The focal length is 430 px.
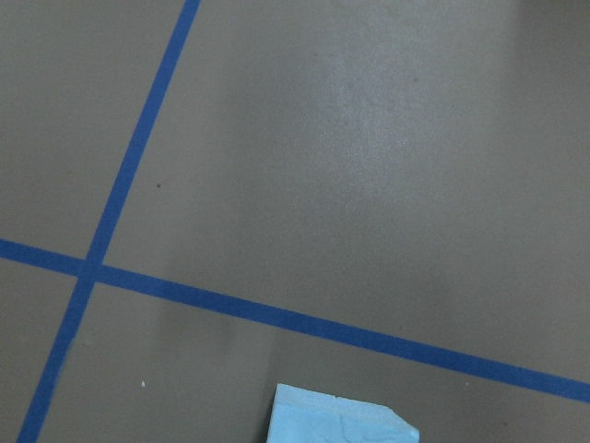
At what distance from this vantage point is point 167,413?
8.94 inches

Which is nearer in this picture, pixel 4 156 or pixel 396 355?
pixel 396 355

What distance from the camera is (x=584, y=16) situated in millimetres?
296

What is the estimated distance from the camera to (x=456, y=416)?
0.229 meters

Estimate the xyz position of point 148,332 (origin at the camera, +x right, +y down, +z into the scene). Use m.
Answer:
(-0.082, 0.063, 0.238)

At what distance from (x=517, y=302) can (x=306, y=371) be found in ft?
0.419

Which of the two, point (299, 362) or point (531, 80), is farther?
point (531, 80)

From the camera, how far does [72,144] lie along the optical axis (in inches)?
10.49

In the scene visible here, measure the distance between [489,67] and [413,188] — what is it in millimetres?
103

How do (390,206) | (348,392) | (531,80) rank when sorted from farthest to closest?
(531,80)
(390,206)
(348,392)

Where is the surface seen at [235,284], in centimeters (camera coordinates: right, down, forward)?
(-3.4, 3.7, 24.5)

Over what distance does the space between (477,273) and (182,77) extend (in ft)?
0.726

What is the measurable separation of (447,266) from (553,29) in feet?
0.614

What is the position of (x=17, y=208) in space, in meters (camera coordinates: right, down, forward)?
(-0.167, -0.007, 0.255)

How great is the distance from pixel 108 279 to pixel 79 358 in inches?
1.78

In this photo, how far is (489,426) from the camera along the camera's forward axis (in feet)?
0.748

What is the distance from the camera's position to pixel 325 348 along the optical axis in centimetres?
23.7

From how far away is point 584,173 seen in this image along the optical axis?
26.6cm

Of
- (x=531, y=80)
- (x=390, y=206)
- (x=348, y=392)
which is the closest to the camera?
(x=348, y=392)

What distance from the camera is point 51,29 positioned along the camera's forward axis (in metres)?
0.289

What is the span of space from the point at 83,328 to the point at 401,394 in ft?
0.591

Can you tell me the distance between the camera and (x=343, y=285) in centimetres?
24.6

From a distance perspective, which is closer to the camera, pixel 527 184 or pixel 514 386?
pixel 514 386
